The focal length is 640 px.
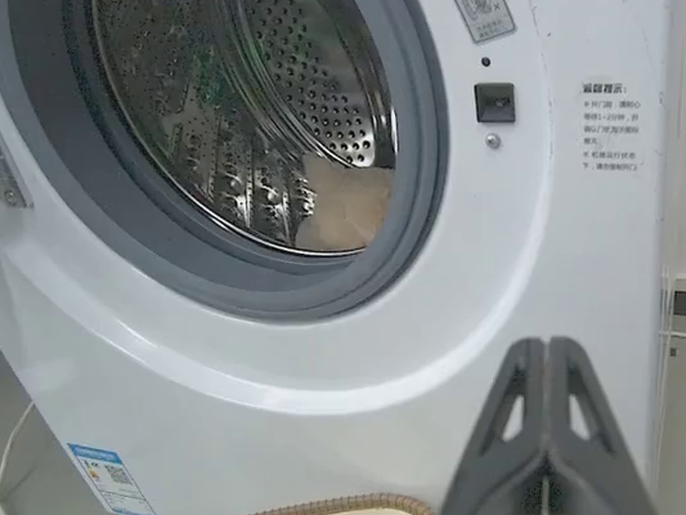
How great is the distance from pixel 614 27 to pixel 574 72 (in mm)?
29

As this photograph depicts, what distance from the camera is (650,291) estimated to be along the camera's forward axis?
1.178 feet

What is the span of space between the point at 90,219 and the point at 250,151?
0.561ft

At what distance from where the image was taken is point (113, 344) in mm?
636

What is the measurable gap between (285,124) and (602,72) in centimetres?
42.2

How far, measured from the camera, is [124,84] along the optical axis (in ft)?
2.104

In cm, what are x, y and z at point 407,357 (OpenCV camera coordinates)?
(4.8, 7.5, 49.9)

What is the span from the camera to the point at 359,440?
21.52 inches

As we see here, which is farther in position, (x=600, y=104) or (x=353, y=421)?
(x=353, y=421)

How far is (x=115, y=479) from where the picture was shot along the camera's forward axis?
0.759 meters

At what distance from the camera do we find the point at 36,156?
0.589 metres

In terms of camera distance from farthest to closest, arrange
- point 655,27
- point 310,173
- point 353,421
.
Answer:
1. point 310,173
2. point 353,421
3. point 655,27

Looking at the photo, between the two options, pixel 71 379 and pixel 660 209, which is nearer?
pixel 660 209

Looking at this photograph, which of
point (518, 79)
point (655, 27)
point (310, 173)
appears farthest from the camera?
point (310, 173)

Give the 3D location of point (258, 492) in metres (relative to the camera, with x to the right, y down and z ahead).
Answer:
(-0.086, 0.232, 0.651)

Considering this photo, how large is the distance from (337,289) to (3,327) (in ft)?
1.203

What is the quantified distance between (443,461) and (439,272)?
16.8 cm

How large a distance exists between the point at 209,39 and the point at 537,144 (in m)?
0.391

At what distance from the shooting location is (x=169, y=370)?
0.624 m

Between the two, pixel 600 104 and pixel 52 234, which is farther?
pixel 52 234

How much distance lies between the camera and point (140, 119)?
0.652 meters

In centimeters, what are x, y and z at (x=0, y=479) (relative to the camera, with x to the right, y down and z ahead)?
(-45.2, 30.4, 96.7)

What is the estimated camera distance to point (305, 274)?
57.4 centimetres
